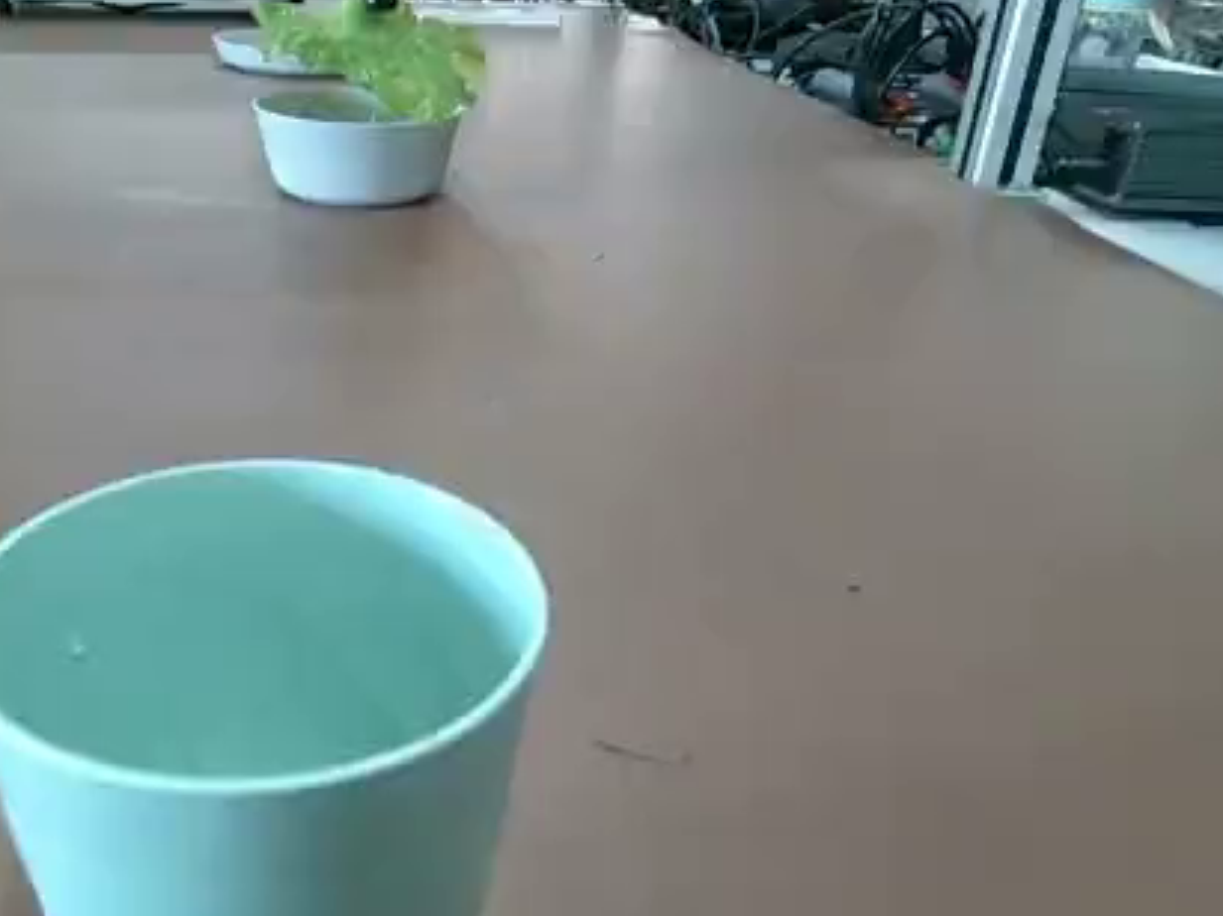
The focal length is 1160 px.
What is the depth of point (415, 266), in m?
0.556
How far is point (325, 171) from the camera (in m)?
0.623
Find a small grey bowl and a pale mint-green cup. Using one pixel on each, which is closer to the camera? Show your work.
Small grey bowl: pixel (358, 150), depth: about 61.3 cm
Pale mint-green cup: pixel (248, 801), depth: about 11.9 cm
Depths: 11.9 < 61.3
Closer: pale mint-green cup
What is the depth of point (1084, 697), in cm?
27.8
